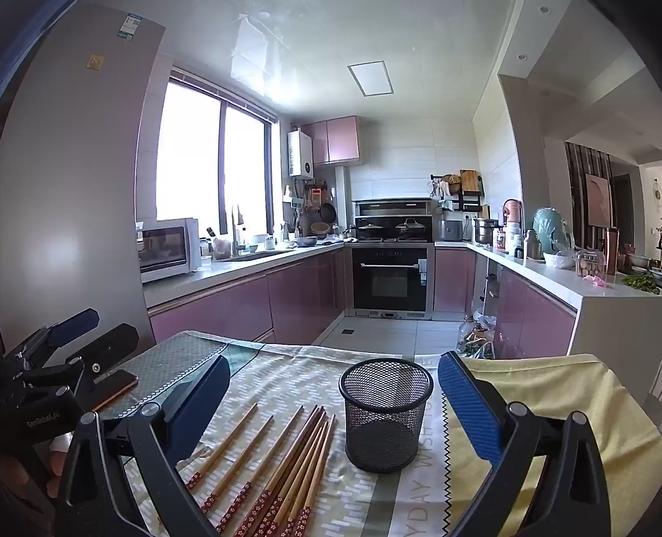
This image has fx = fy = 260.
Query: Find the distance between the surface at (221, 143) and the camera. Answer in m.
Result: around 1.83 m
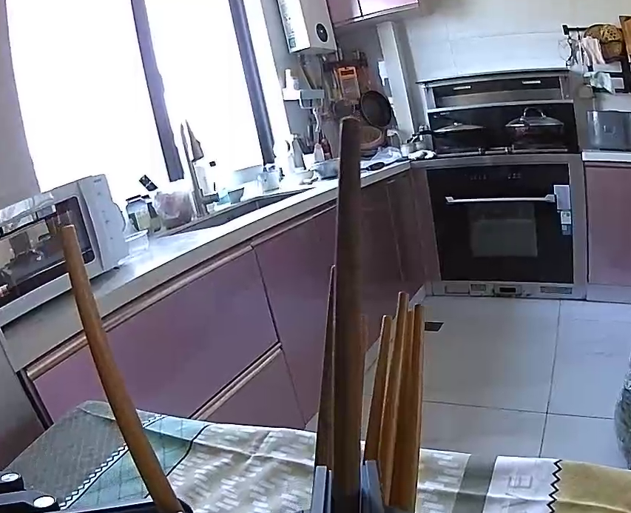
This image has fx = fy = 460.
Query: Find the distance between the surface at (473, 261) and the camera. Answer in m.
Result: around 2.40 m
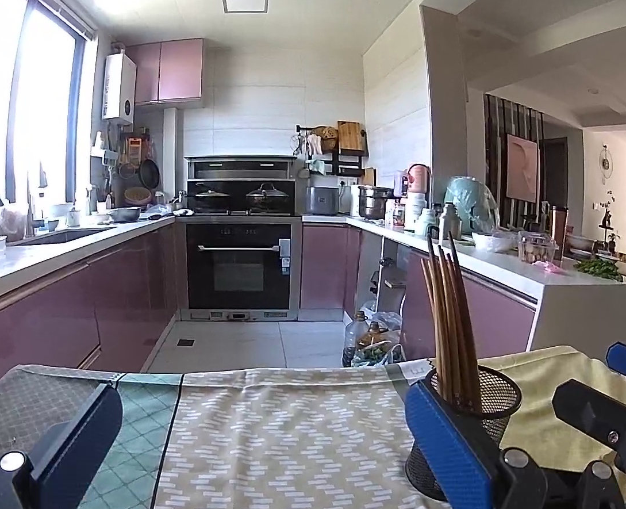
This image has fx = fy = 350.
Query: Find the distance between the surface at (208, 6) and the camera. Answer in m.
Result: around 1.94 m
